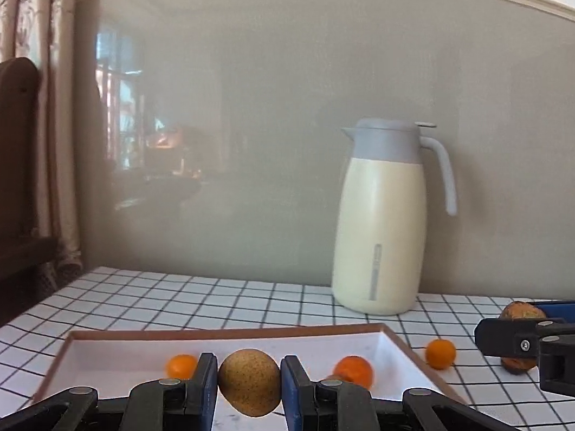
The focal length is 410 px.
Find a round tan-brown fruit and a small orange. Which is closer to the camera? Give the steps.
Round tan-brown fruit: pixel (248, 376), depth ≈ 12.8 cm
Small orange: pixel (353, 368), depth ≈ 36.4 cm
Depths: 12.8 < 36.4
Closer to the camera: round tan-brown fruit
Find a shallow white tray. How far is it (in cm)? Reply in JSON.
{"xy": [109, 361], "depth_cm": 38.8}
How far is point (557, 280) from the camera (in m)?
0.620
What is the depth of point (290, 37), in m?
0.603
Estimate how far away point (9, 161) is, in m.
0.598
